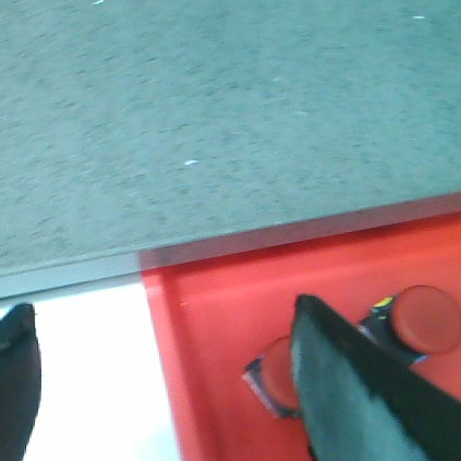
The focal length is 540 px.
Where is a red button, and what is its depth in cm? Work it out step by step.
Pixel: (425, 314)
Endpoints: (428, 286), (428, 353)
Apparent size = 353 - 286 = 67 px
Actual size ≈ 3.7 cm
Distance = focal length · actual size / apparent size = 540 · 3.7 / 67 = 29.8 cm
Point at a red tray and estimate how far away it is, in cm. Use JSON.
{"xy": [222, 308], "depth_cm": 37.9}
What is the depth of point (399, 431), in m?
0.068
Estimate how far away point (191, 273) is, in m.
0.389
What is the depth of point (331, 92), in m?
0.339
